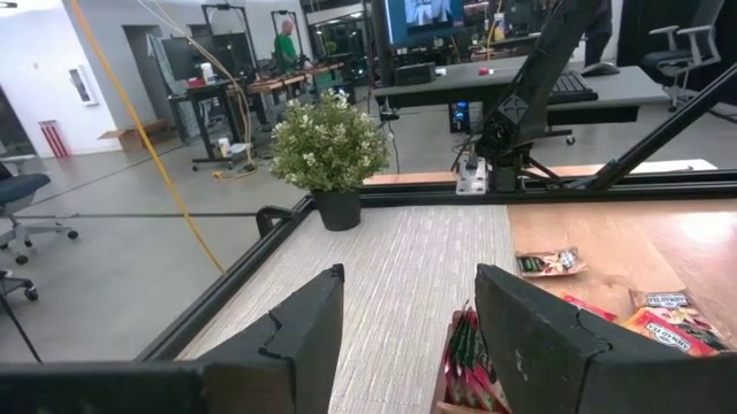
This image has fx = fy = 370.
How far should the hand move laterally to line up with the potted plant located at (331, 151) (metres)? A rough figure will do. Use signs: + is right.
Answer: -0.07
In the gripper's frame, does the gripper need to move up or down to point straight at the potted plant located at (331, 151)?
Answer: down
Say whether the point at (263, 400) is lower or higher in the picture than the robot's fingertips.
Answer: lower
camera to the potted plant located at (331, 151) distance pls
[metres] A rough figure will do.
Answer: 0.53
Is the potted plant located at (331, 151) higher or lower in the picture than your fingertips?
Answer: higher
